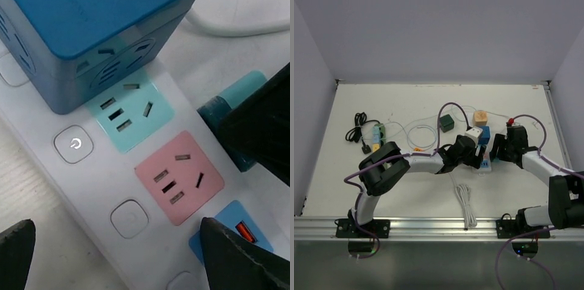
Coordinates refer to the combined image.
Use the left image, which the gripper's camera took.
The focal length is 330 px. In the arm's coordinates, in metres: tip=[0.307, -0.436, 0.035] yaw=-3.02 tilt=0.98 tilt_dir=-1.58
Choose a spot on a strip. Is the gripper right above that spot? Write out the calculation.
Strip: at (101, 181)
Going straight down, the gripper lands at: (118, 224)
Gap right in the picture ≈ -0.009 m
Gap up in the picture ≈ 0.019 m
Picture right, in the arm's axes = (cos(yaw), sin(yaw)) = (cos(-3.02), sin(-3.02)) = (-0.993, -0.121)
Picture up, in the arm's axes = (-sin(yaw), cos(yaw)) = (0.121, -0.993)
Move = gap right × picture right + gap up × picture up = -0.009 × (-0.993, -0.121) + 0.019 × (0.121, -0.993) = (0.011, -0.018) m
Goal = tip + move = (0.307, -0.436) + (0.011, -0.018) = (0.318, -0.454) m
Length of the move = √(0.011² + (-0.018)²) = 0.021 m
Lined up (within 0.02 m)? 0.021 ≥ 0.02, so no
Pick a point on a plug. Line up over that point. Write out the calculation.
Plug: at (218, 109)
Going straight down, the gripper lands at: (118, 224)
Gap right in the picture ≈ 0.049 m
Gap up in the picture ≈ 0.056 m
Picture right, in the arm's axes = (cos(yaw), sin(yaw)) = (cos(-3.02), sin(-3.02)) = (-0.993, -0.121)
Picture up, in the arm's axes = (-sin(yaw), cos(yaw)) = (0.121, -0.993)
Move = gap right × picture right + gap up × picture up = 0.049 × (-0.993, -0.121) + 0.056 × (0.121, -0.993) = (-0.042, -0.062) m
Goal = tip + move = (0.307, -0.436) + (-0.042, -0.062) = (0.265, -0.498) m
Length of the move = √((-0.042)² + (-0.062)²) = 0.075 m
Already lined up (within 0.02 m)? 0.075 ≥ 0.02, so no
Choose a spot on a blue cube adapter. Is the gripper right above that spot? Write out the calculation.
Blue cube adapter: at (89, 27)
Going straight down, the gripper lands at: (118, 224)
Gap right in the picture ≈ -0.018 m
Gap up in the picture ≈ 0.057 m
Picture right, in the arm's axes = (cos(yaw), sin(yaw)) = (cos(-3.02), sin(-3.02)) = (-0.993, -0.121)
Picture up, in the arm's axes = (-sin(yaw), cos(yaw)) = (0.121, -0.993)
Move = gap right × picture right + gap up × picture up = -0.018 × (-0.993, -0.121) + 0.057 × (0.121, -0.993) = (0.025, -0.054) m
Goal = tip + move = (0.307, -0.436) + (0.025, -0.054) = (0.332, -0.490) m
Length of the move = √(0.025² + (-0.054)²) = 0.060 m
Lined up (within 0.02 m)? 0.060 ≥ 0.02, so no
